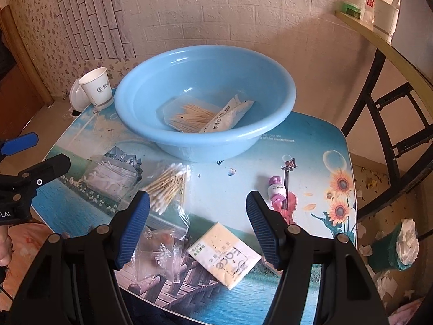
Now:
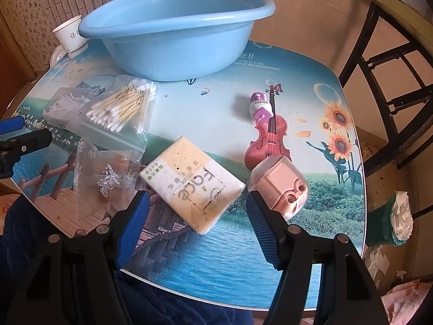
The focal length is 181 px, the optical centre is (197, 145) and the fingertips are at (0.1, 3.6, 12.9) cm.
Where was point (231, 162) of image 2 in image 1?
[251, 235]
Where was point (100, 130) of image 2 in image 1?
[151, 214]
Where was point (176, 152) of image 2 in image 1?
[214, 236]
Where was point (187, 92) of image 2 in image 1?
[216, 172]
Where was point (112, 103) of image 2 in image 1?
[158, 189]
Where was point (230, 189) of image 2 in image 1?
[251, 261]
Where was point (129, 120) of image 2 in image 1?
[171, 201]
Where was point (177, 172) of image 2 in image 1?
[215, 250]
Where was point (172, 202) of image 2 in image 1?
[211, 270]
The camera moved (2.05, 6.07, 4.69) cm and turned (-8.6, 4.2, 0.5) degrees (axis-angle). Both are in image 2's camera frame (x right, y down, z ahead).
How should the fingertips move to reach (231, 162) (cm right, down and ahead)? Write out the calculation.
In image 1: (251, 235)
Lens distortion: too large to triangulate
Depth by eye ≈ 15.5 cm
Right of the camera = (x - centre x) * depth / focal length = (231 - 197) * 15.5 / 181 = 2.9 cm
Down from the camera = (y - centre y) * depth / focal length = (162 - 145) * 15.5 / 181 = 1.5 cm
From the fingertips = (right, down, depth) - fingertips = (2.9, 1.5, 15.5) - (0.1, 3.6, 12.9) = (2.8, -2.1, 2.6) cm
Between the fingers? no
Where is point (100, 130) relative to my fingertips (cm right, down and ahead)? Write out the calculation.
In image 1: (151, 214)
Lens distortion: too large to triangulate
Depth by eye ≈ 14.2 cm
Right of the camera ≈ -8.6 cm
Down from the camera ≈ -1.3 cm
From the fingertips = (right, down, depth) - fingertips = (-8.6, -1.3, 14.2) - (0.1, 3.6, 12.9) = (-8.7, -4.9, 1.3) cm
Between the fingers? no
